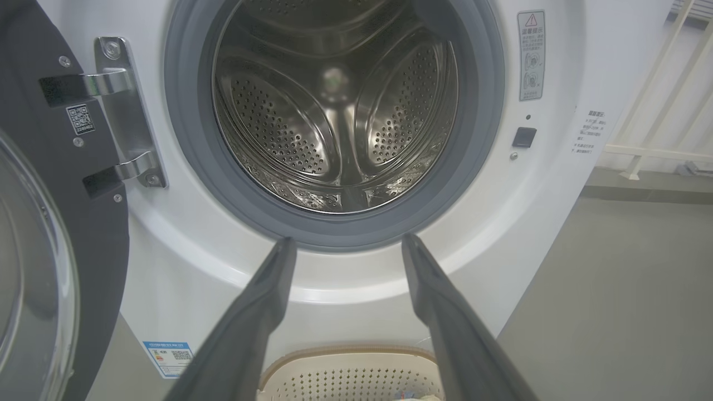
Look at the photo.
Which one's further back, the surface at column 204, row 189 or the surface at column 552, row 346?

surface at column 552, row 346

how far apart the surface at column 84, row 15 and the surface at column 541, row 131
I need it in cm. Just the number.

41.1

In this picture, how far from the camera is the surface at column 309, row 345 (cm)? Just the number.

41.4

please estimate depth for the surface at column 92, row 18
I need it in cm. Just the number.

19.2

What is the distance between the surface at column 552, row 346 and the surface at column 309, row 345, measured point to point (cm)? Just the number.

50.4

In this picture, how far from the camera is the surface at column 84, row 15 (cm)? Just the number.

18.9

